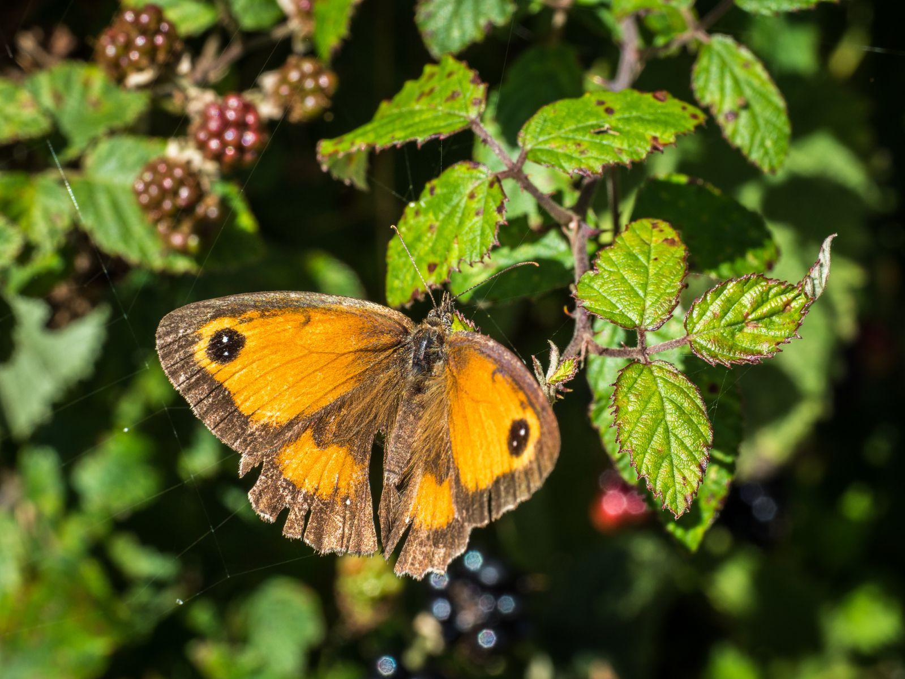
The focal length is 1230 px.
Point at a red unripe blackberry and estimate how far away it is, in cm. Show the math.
Pixel: (176, 203)
Edges: (149, 162), (200, 244)
Apparent size = sqrt((200 - 149)^2 + (244 - 162)^2) = 97 px
Physical size: about 1.0 cm
Depth = focal length * physical size / apparent size = 1230 * 1.0 / 97 = 12.7 cm
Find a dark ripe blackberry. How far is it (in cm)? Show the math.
Pixel: (477, 604)
Edges: (455, 560), (500, 650)
Apparent size = sqrt((500 - 455)^2 + (650 - 560)^2) = 101 px
Physical size: about 1.3 cm
Depth = focal length * physical size / apparent size = 1230 * 1.3 / 101 = 15.8 cm
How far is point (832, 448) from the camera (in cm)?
21.0
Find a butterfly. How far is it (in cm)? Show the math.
Pixel: (360, 396)
Edges: (157, 341), (542, 482)
Apparent size = sqrt((542 - 157)^2 + (482 - 341)^2) = 410 px
Physical size: about 3.8 cm
Depth = focal length * physical size / apparent size = 1230 * 3.8 / 410 = 11.4 cm
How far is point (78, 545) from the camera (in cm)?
17.8
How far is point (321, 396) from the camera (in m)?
0.119
